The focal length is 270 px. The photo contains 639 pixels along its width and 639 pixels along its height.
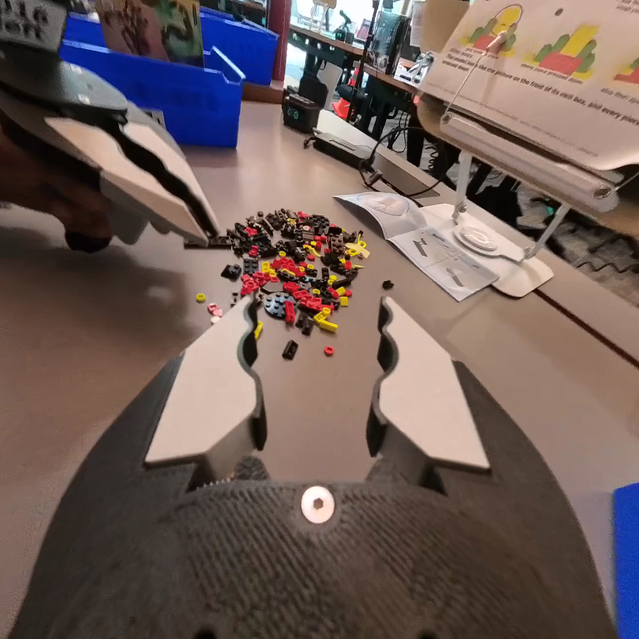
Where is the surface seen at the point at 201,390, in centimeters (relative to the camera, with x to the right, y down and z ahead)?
(-3.4, 2.1, 7.8)

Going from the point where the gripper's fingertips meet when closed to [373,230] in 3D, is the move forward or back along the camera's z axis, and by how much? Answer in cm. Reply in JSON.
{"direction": "forward", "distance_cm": 25.1}

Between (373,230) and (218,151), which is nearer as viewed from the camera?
(373,230)

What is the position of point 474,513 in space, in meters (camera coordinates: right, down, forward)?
(0.030, 0.038, 0.052)

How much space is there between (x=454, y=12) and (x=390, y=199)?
182.6 centimetres

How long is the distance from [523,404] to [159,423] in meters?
0.298

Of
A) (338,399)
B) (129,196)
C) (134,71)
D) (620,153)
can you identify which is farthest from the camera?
(134,71)

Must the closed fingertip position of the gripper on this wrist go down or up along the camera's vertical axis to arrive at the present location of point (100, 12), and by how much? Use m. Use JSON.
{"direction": "up", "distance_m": 0.419}

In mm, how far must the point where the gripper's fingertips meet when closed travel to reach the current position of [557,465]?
242

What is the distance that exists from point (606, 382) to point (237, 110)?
0.625 m

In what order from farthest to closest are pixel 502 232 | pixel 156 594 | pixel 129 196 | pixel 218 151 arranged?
pixel 502 232
pixel 218 151
pixel 129 196
pixel 156 594

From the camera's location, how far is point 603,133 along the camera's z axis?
0.257m

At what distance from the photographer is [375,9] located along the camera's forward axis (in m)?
1.654

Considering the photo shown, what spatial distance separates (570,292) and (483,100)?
305 mm

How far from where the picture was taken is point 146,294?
23.5cm

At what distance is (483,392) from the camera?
7.8cm

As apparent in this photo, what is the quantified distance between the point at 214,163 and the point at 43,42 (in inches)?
10.52

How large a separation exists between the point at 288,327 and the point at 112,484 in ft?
0.636

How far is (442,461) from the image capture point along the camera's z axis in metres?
0.061

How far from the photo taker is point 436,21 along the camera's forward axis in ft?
4.915

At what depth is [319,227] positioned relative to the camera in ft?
1.185

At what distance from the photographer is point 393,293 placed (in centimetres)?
31.5

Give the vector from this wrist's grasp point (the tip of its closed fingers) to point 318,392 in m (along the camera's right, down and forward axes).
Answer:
(-0.001, 0.072, 0.059)

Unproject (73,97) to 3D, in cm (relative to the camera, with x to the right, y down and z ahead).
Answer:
(-15.3, -13.8, 16.6)

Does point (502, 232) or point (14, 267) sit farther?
point (502, 232)

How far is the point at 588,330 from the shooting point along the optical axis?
0.356 m

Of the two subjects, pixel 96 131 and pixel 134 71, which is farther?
pixel 134 71
